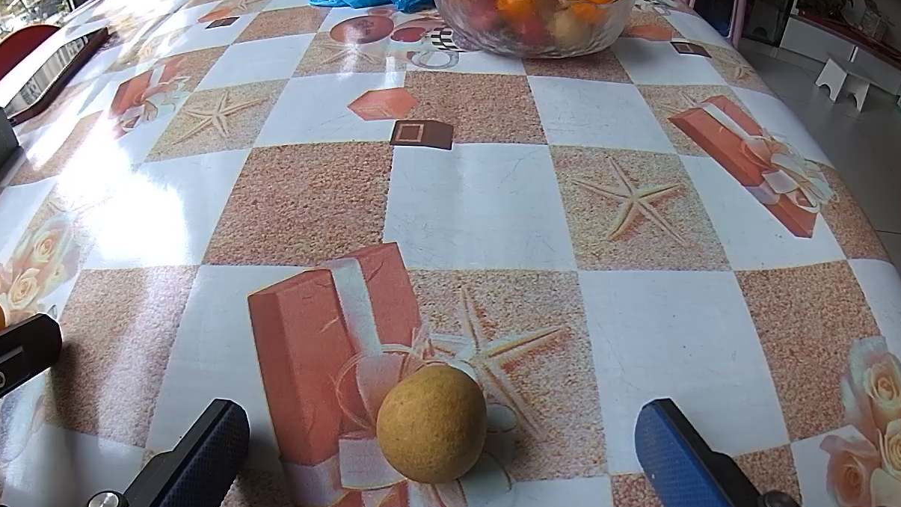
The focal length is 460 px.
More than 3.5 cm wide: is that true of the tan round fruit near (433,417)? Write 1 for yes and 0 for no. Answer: 0
